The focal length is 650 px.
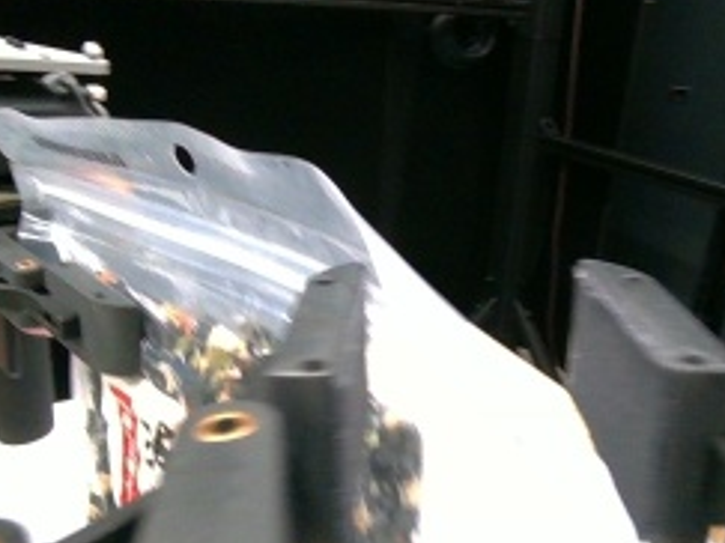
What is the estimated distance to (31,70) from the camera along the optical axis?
0.24 meters

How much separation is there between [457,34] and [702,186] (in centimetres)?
63.0

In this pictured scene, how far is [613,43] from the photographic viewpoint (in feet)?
4.75

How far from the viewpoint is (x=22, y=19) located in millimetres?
1067

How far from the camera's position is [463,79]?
151.6 cm

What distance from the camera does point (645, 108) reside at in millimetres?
1505

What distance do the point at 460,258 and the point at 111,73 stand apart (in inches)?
37.47

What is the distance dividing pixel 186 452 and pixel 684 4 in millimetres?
1623

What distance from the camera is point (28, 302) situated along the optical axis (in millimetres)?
215

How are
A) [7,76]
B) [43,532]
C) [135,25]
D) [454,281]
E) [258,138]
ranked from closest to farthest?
[7,76] < [43,532] < [135,25] < [258,138] < [454,281]

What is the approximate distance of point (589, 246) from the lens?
171.8 centimetres

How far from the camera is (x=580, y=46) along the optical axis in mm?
1470

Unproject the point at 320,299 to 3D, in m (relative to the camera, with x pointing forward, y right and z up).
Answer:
(0.102, -0.006, -0.004)

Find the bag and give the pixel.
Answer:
(156, 195)

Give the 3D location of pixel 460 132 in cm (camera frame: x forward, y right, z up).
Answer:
(157.4, 24.3, 34.0)

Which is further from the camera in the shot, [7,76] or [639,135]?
[639,135]

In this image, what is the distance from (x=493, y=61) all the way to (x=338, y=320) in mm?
1561
